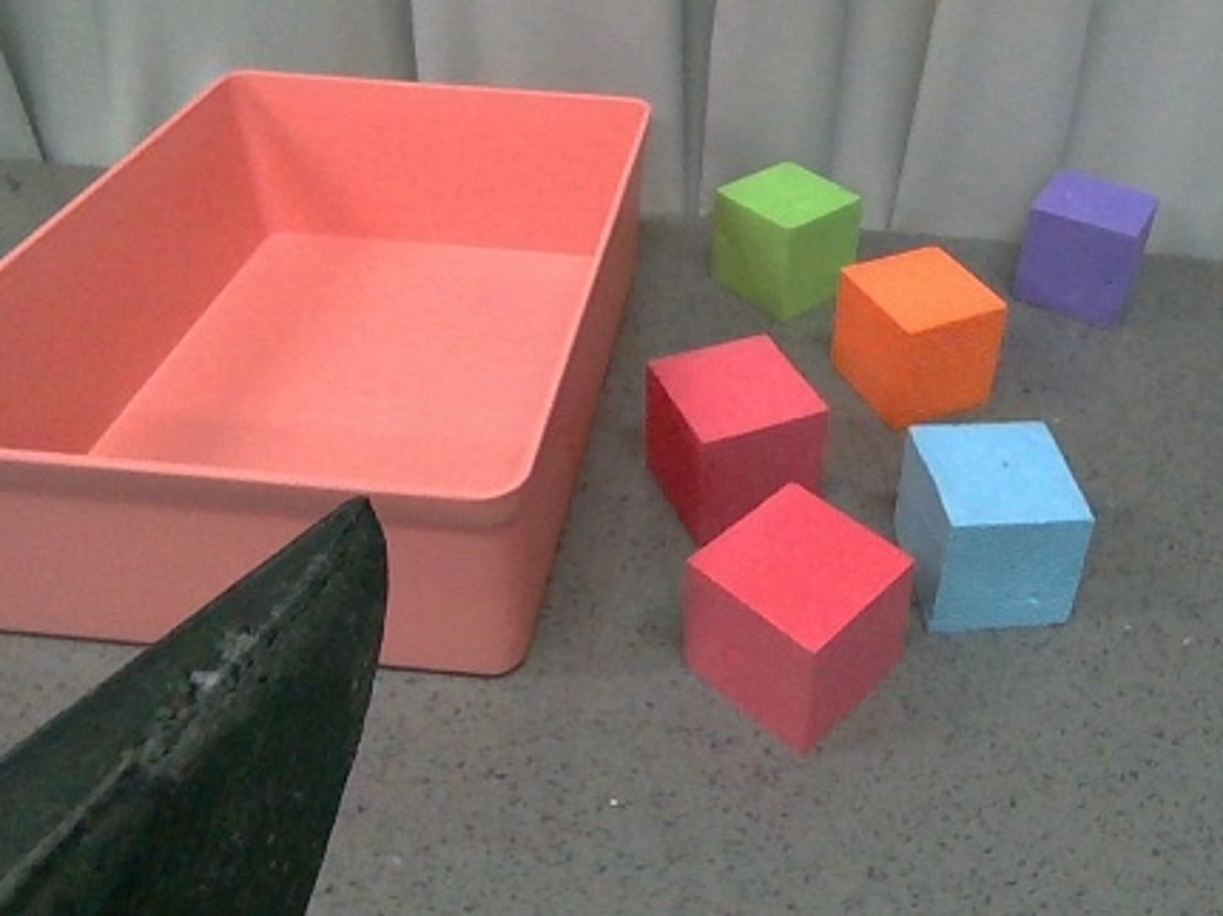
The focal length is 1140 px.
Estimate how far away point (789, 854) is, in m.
0.38
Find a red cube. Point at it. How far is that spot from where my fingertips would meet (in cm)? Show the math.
Where the fingertips would meet: pixel (861, 541), depth ≈ 10.2 cm
Red cube: pixel (794, 595), depth ≈ 39.4 cm
Ahead = object depth − fingertip depth = 39.4 − 10.2 = 29.2 cm
Right of the fingertips ≈ 0.7 cm
Down from the fingertips ≈ 7.2 cm
Straight-line distance = √(ahead² + right² + down²) = √(29.2² + 0.7² + 7.2²) = 30.1 cm
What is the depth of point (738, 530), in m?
0.42
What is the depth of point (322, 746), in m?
0.09
